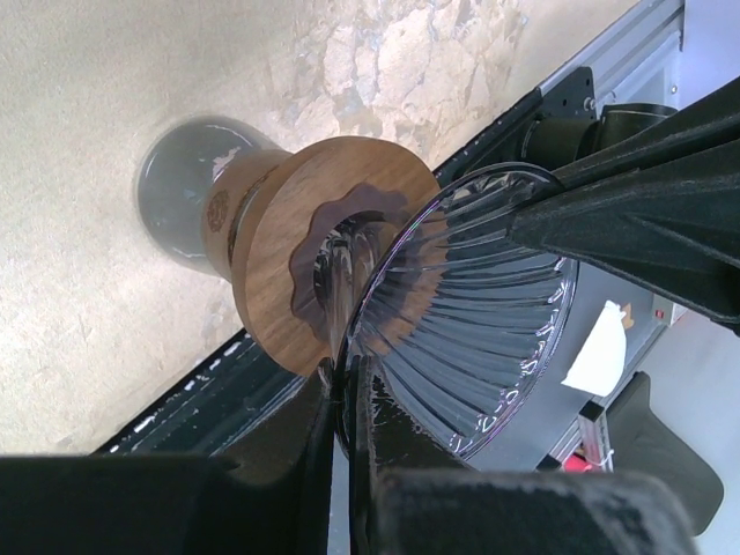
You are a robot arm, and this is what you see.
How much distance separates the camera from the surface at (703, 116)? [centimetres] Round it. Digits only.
14
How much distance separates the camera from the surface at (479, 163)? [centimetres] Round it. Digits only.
43
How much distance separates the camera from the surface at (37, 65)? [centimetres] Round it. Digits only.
23
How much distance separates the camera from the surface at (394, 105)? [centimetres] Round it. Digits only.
36
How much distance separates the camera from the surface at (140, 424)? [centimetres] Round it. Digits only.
32
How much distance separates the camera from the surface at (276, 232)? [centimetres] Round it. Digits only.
17
